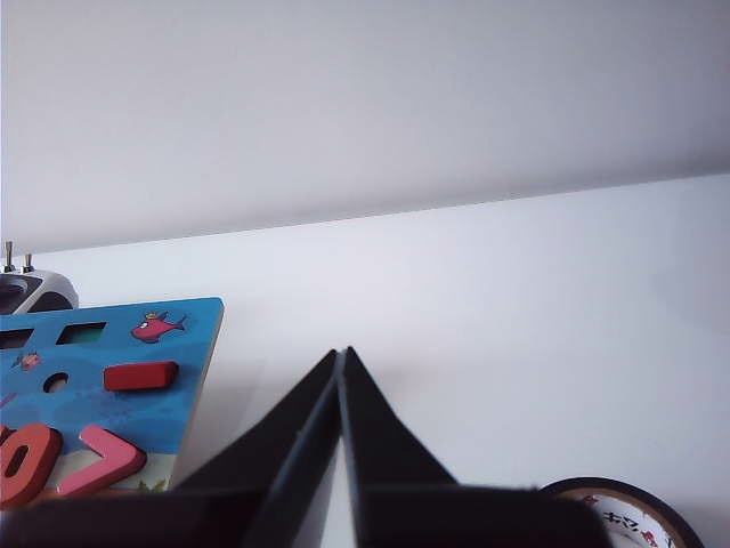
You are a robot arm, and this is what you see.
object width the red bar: 0.5 inches
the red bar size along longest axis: 1.3 inches
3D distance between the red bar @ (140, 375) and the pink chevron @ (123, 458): 1.7 inches
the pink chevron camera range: 8.5 inches
